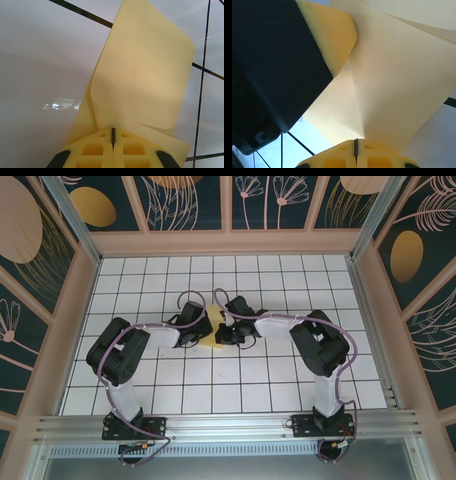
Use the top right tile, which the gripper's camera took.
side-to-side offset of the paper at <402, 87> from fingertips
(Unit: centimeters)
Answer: 2.6 centimeters right.
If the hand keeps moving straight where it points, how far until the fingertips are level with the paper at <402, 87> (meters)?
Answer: 0.009 meters.
